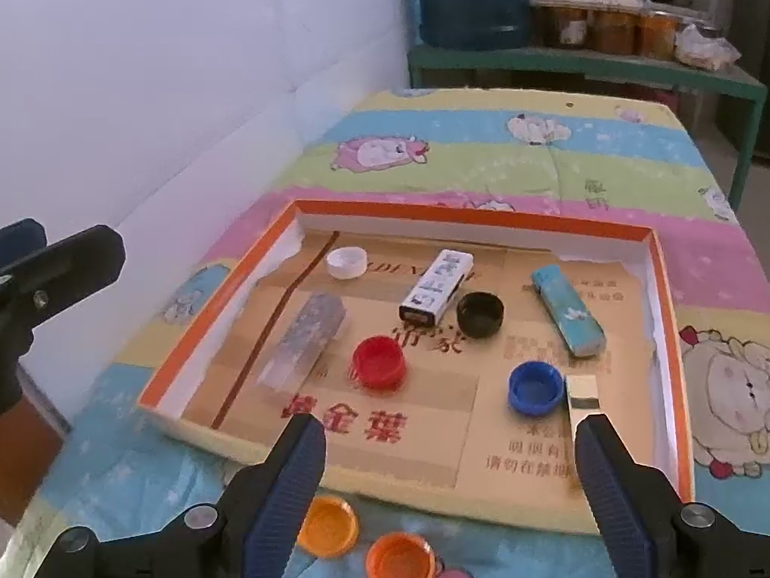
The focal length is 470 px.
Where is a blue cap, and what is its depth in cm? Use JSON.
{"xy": [536, 387], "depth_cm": 26.1}
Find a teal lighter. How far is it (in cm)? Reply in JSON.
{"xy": [578, 328], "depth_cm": 28.4}
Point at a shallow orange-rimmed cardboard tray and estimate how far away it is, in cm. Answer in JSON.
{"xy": [438, 445], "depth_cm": 24.3}
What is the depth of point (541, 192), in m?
0.444
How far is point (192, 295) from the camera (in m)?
0.349
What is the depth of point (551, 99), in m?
0.676
